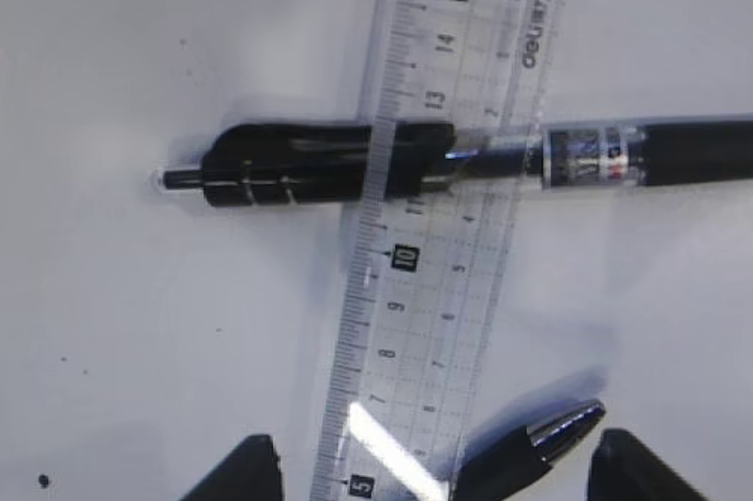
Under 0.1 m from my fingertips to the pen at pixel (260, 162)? Yes
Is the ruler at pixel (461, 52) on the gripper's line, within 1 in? No
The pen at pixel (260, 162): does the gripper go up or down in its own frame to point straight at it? Move up.
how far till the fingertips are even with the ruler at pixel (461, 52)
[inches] The ruler at pixel (461, 52): 1.7 in.
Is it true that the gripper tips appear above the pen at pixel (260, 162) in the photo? No.
